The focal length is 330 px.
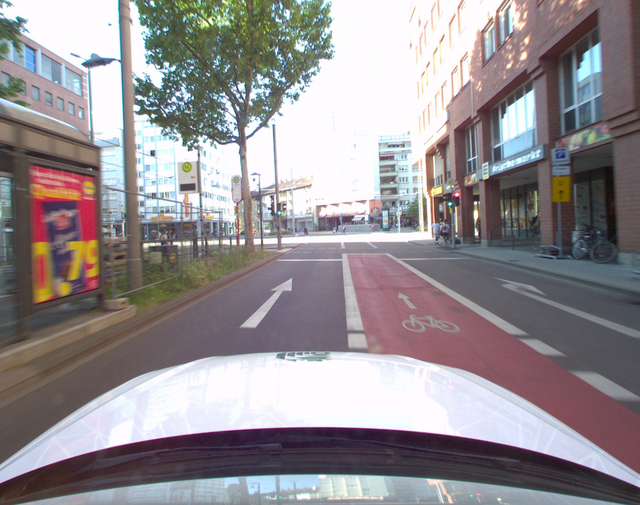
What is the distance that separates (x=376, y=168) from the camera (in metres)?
78.1

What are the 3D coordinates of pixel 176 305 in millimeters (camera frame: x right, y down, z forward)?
(-2756, 982, 6230)

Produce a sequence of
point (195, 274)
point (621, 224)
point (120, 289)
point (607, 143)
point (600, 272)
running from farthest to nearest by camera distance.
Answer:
point (607, 143) > point (621, 224) > point (600, 272) > point (195, 274) > point (120, 289)

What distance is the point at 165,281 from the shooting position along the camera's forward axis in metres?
7.58

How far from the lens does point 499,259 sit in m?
12.8

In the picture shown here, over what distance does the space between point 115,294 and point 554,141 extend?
14.9 m

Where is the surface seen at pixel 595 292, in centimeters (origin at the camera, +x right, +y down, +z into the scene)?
(571, 80, 739)

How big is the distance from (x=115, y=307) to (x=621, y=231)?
504 inches

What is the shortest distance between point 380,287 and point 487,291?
92.1 inches

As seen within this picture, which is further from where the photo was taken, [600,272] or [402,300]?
[600,272]

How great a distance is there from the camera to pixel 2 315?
492cm

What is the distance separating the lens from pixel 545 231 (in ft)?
44.2

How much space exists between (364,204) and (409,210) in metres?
11.7

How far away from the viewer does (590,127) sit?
1102 centimetres

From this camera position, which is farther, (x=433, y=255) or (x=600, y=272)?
(x=433, y=255)

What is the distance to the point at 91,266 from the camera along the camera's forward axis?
4.76m

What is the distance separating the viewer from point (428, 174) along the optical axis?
29.4 meters

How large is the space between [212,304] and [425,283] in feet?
17.8

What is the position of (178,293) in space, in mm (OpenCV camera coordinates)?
(-3090, 867, 7068)

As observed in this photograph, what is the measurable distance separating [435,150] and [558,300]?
2408 centimetres

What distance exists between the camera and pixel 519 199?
23.1 m

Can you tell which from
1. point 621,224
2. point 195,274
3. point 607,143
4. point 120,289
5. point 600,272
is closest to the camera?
point 120,289

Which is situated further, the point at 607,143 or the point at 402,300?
the point at 607,143
